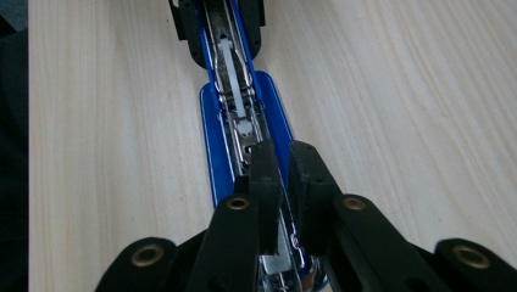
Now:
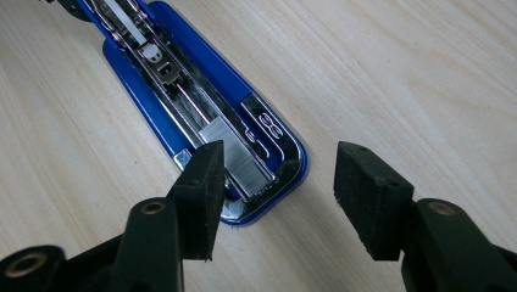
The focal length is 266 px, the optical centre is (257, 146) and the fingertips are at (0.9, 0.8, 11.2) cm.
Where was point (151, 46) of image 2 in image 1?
[247, 123]
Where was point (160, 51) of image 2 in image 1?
[252, 130]
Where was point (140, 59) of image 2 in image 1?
[233, 128]
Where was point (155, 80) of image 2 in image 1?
[236, 150]
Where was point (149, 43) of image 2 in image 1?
[246, 119]
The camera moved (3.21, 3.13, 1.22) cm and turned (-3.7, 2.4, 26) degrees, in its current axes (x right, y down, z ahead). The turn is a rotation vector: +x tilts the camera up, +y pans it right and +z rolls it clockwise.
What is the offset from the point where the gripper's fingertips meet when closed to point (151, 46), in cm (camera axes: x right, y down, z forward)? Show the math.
Match in image 1: (247, 123)
Lens distortion: small
Without the rotation = (247, 123) rotated by (3.7, -2.4, -26) degrees = (223, 115)
Shift in x = 223 - 151 = 72 px
Pixels from centre = 223 - 257 = -34 px
Depth = (focal length · move right - pixels from centre · move ahead) / shift = (266 · 3.21 - (-34) · 1.22) / 72 = (853.86 - (-41.48)) / 72 = 895.34 / 72 = 12.4 cm
Right of the camera = (x - centre x) · depth / focal length = (151 - 257) · 12.4 / 266 = -4.9 cm
Down from the camera = (y - centre y) · depth / focal length = (46 - 146) · 12.4 / 266 = -4.7 cm
Offset = (right, down, depth) - fingertips = (-4.9, -4.7, 12.4) - (0.9, 0.8, 11.2) = (-5.8, -5.5, 1.2) cm
Would closing now pinch that exact spot? no
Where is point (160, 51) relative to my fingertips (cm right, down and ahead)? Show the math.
Match in image 1: (252, 130)
Lens distortion: small
Without the rotation = (252, 130) rotated by (3.7, -2.4, -26) degrees = (231, 120)
Shift in x = 231 - 160 = 71 px
Pixels from centre = 231 - 257 = -26 px
Depth = (focal length · move right - pixels from centre · move ahead) / shift = (266 · 3.21 - (-26) · 1.22) / 71 = (853.86 - (-31.72)) / 71 = 885.58 / 71 = 12.5 cm
Right of the camera = (x - centre x) · depth / focal length = (160 - 257) · 12.5 / 266 = -4.6 cm
Down from the camera = (y - centre y) · depth / focal length = (51 - 146) · 12.5 / 266 = -4.5 cm
Offset = (right, down, depth) - fingertips = (-4.6, -4.5, 12.5) - (0.9, 0.8, 11.2) = (-5.5, -5.3, 1.3) cm
Would closing now pinch that exact spot? no
